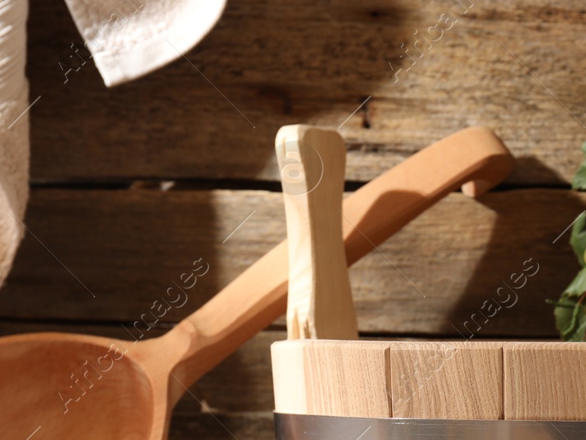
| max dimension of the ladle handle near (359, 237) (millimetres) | 214 |
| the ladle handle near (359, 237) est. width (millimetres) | 31 |
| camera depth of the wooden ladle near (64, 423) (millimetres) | 789 |
